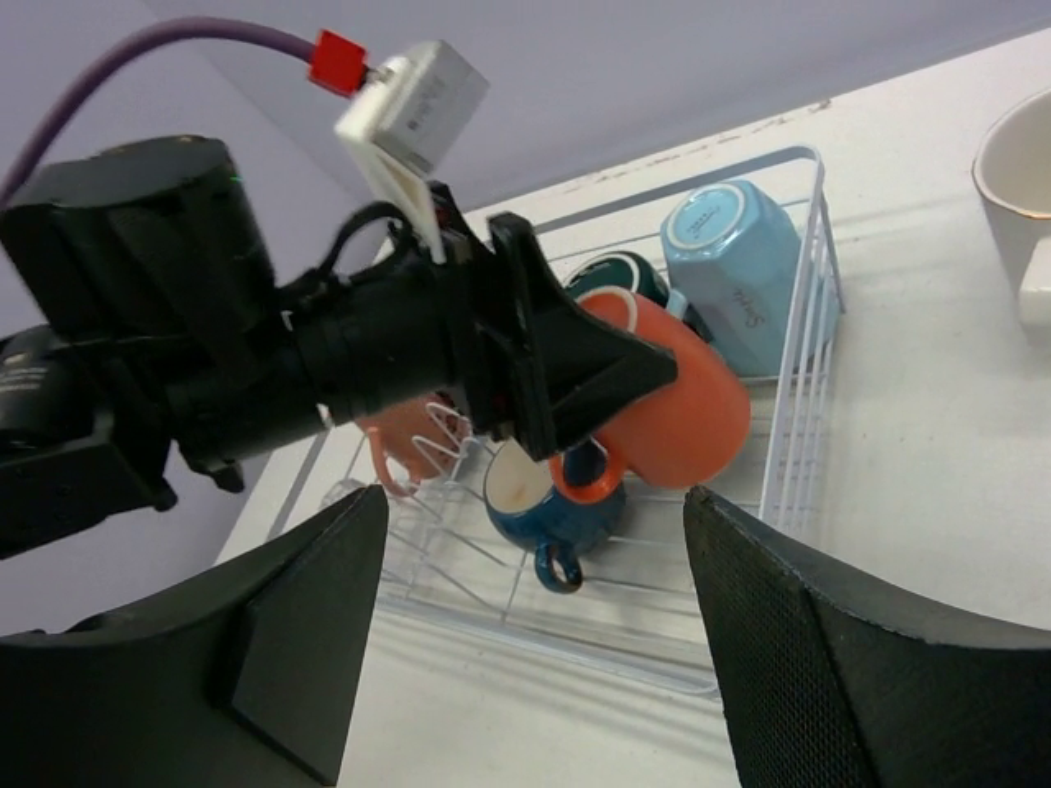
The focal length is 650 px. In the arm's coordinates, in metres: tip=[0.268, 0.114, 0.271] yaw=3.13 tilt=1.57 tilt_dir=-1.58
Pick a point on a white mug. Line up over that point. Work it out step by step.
White mug: pixel (1012, 163)
Where the gripper would land: (860, 713)
Gap right in the picture ≈ 0.158 m
Gap up in the picture ≈ 0.191 m
Picture right, in the arm's axes = (cos(yaw), sin(yaw)) = (cos(3.13), sin(3.13)) = (-1.000, 0.012)
Picture up, in the arm's axes = (-sin(yaw), cos(yaw)) = (-0.012, -1.000)
Move = gap right * picture right + gap up * picture up = 0.158 * (-1.000, 0.012) + 0.191 * (-0.012, -1.000) = (-0.160, -0.189) m
Goal = tip + move = (0.268, 0.114) + (-0.160, -0.189) = (0.108, -0.075) m
Length of the move = sqrt((-0.160)^2 + (-0.189)^2) = 0.248 m
Lined up before moving (within 0.02 m)? 0.248 >= 0.02, so no
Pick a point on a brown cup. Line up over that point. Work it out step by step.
Brown cup: pixel (417, 434)
Where the gripper would land: (860, 713)
Gap right in the picture ≈ -0.262 m
Gap up in the picture ≈ 0.243 m
Picture right, in the arm's axes = (cos(yaw), sin(yaw)) = (cos(3.13), sin(3.13)) = (-1.000, 0.012)
Picture up, in the arm's axes = (-sin(yaw), cos(yaw)) = (-0.012, -1.000)
Move = gap right * picture right + gap up * picture up = -0.262 * (-1.000, 0.012) + 0.243 * (-0.012, -1.000) = (0.259, -0.246) m
Goal = tip + move = (0.268, 0.114) + (0.259, -0.246) = (0.527, -0.132) m
Length of the move = sqrt(0.259^2 + (-0.246)^2) = 0.357 m
Lined up before moving (within 0.02 m)? 0.357 >= 0.02, so no
